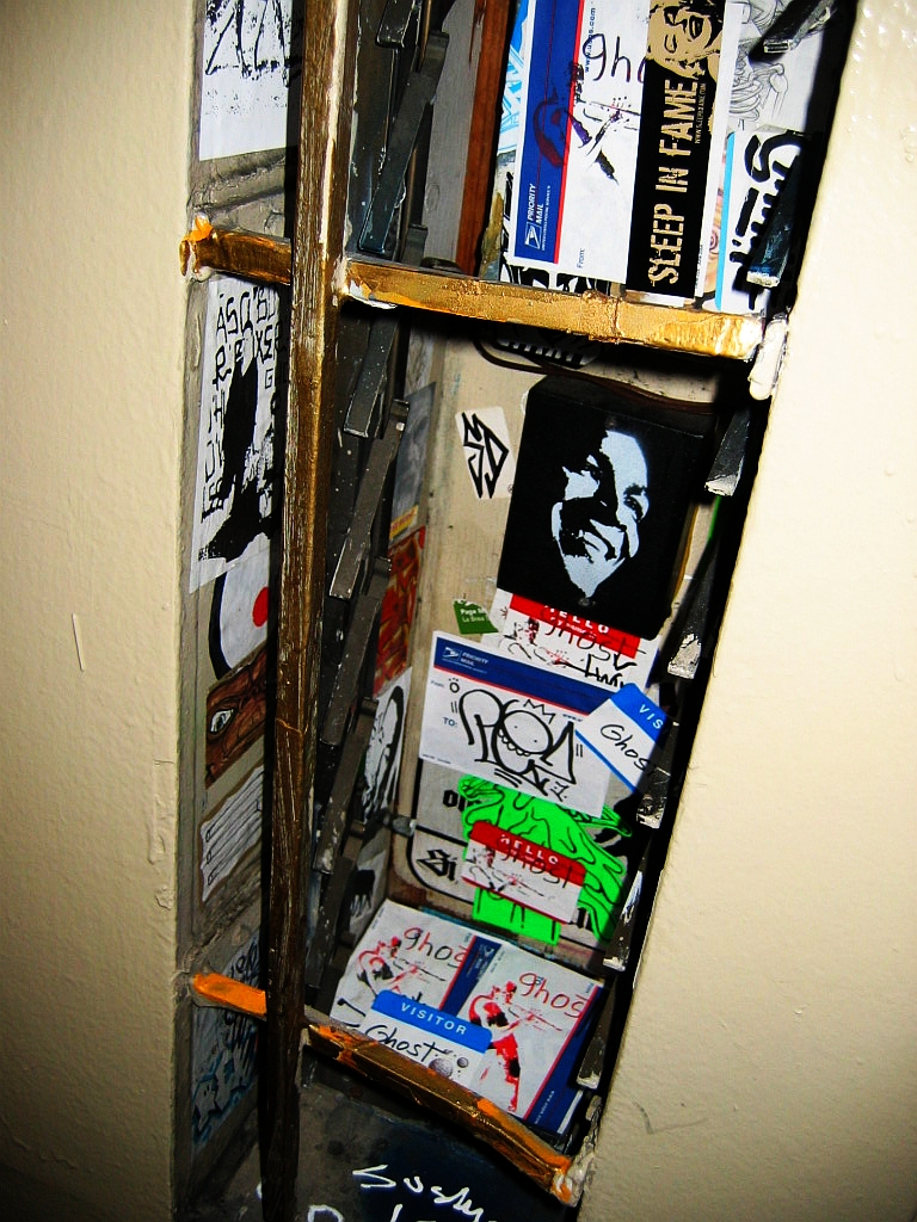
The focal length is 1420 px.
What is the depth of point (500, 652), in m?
0.996
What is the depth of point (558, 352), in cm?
90.0
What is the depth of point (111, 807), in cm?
78.3
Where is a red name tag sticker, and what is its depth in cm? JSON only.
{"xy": [577, 625], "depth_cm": 96.2}
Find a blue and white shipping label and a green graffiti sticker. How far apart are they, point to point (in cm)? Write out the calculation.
Blue and white shipping label: pixel (512, 723), depth ≈ 101.0 cm
Green graffiti sticker: pixel (558, 840), depth ≈ 103.0 cm
Gap in the image plane ≈ 9.2 cm
Depth gap = 103.0 − 101.0 = 2.0 cm
Total distance = √(gap in the image plane² + depth gap²) = √(9.2² + 2.0²) = 9.4 cm
